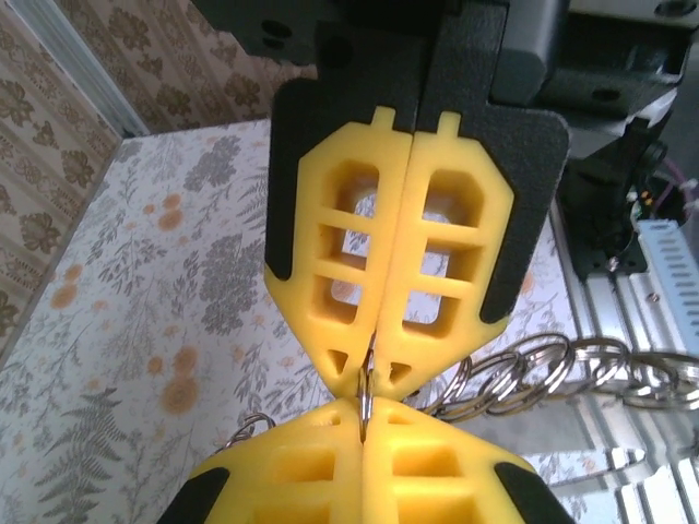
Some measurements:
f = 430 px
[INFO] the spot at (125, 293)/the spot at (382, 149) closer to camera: The spot at (382, 149)
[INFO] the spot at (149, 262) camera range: 60.8 centimetres
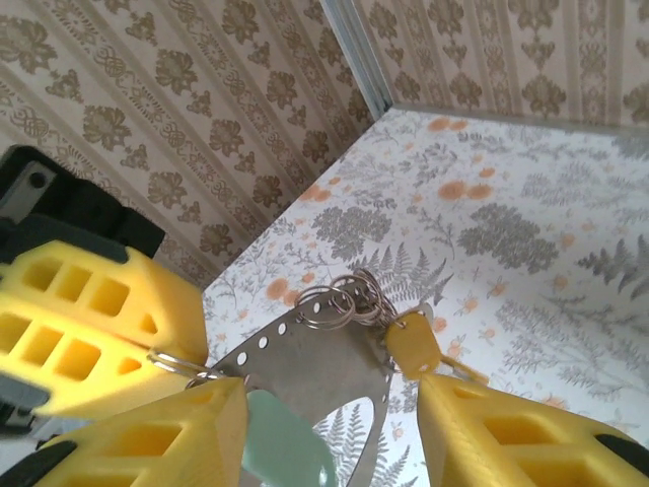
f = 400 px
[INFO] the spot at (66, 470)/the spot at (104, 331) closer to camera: The spot at (66, 470)
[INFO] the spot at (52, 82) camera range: 55.0 centimetres
